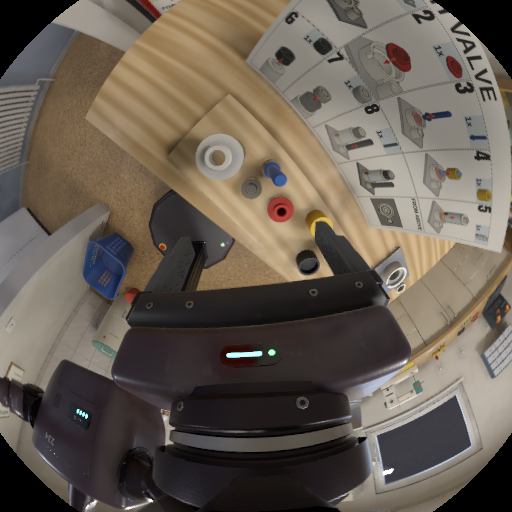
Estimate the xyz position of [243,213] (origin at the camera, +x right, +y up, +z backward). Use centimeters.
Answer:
(-2.4, 8.1, -34.9)

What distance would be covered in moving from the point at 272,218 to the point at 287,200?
44mm

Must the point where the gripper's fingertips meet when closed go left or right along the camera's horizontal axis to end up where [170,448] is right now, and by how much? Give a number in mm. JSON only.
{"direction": "left", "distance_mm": 20}

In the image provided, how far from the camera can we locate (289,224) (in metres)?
0.364

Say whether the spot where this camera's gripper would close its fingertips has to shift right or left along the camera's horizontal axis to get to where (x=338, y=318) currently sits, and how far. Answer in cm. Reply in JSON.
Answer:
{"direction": "right", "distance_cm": 3.1}

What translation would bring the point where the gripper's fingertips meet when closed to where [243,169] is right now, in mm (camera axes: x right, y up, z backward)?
(-19, 135, -139)

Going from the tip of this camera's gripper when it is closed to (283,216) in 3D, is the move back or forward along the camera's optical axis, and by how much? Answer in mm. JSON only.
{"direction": "forward", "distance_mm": 171}

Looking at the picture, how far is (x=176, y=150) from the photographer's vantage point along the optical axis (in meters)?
0.275

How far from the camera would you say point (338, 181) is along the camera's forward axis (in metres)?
0.322

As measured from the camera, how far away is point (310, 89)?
7.43 inches

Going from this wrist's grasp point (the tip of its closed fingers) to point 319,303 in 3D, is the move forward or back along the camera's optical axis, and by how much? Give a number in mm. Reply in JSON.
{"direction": "back", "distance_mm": 97}

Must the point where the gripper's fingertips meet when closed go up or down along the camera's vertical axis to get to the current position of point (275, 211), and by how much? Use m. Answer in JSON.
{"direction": "up", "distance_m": 0.064}

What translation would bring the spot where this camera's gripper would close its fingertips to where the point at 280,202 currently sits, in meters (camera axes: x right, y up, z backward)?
(0.047, 0.081, -0.165)

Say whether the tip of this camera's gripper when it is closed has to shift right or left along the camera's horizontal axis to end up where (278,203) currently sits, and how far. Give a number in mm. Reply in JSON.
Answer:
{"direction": "right", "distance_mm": 44}

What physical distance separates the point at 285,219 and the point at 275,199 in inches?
1.75

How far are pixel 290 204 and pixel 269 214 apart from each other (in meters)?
0.043

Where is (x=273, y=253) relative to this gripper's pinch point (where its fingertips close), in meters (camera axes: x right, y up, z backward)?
(0.040, -0.011, -0.238)

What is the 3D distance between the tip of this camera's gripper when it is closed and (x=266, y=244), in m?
0.227

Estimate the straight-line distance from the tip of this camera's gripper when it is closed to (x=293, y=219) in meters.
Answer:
0.217

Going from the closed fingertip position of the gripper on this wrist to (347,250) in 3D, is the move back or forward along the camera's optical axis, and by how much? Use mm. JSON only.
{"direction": "back", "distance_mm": 50}
